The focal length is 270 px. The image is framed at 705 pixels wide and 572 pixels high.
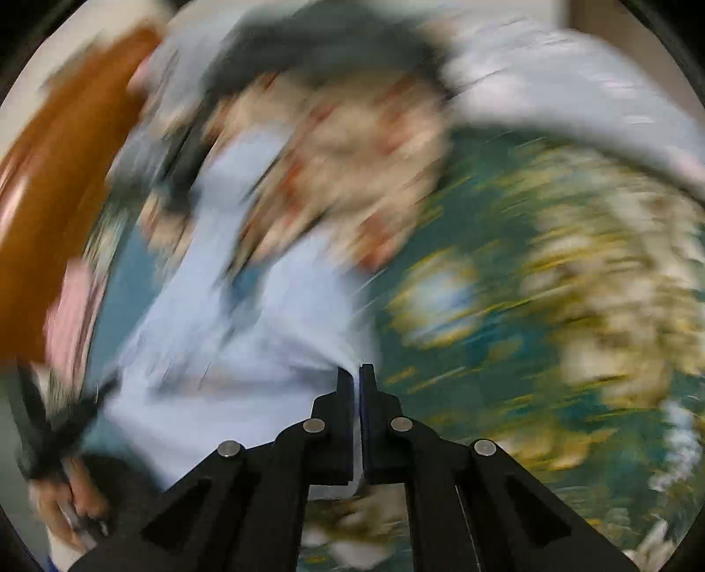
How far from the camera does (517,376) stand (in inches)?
7.91

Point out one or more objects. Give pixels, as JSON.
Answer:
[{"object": "shirt", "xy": [229, 352]}]

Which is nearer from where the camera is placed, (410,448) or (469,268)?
(410,448)

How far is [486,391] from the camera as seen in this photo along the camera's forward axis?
20.4 cm

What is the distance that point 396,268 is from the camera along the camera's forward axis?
0.848 feet

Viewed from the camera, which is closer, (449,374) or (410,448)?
(410,448)

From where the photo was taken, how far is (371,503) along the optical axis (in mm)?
186

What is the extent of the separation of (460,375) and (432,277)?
3.73 inches

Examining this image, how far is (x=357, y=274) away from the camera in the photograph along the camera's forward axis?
0.26 meters

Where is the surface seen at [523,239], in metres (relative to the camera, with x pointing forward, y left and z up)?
(0.240, -0.182, 0.067)

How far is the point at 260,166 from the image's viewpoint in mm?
279

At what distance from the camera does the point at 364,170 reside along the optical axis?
26.7 cm

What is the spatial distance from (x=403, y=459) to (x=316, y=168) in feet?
0.93

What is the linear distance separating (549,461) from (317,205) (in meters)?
0.34

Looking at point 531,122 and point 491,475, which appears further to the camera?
point 531,122

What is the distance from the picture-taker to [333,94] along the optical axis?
24.5 cm

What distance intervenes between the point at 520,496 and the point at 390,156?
0.996ft

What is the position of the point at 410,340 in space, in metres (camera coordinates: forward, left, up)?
(0.236, -0.052, -0.034)
